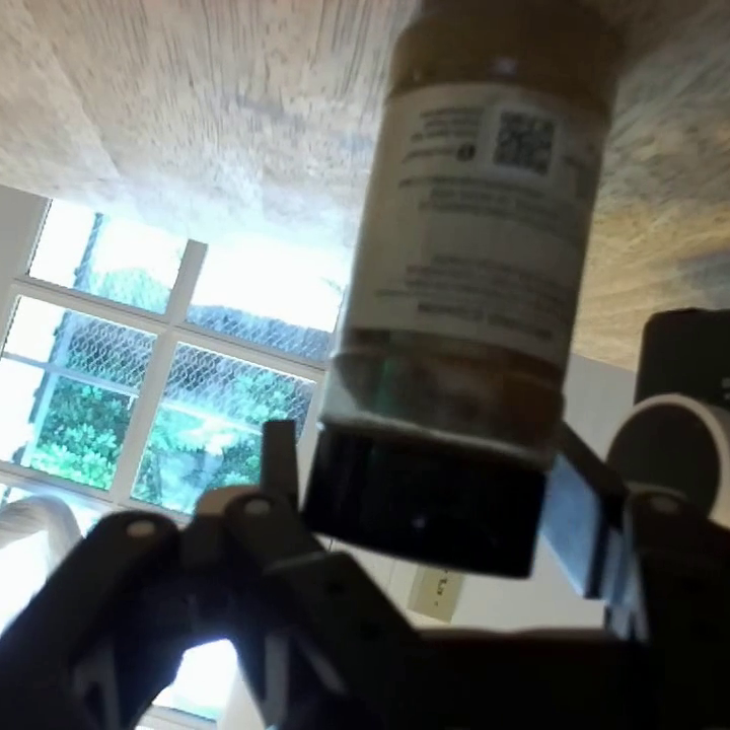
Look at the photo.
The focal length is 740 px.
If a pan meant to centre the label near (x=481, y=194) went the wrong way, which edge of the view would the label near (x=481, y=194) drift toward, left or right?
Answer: right
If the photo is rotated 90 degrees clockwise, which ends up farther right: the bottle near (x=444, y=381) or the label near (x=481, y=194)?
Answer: the label
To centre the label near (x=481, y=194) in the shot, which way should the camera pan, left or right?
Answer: right
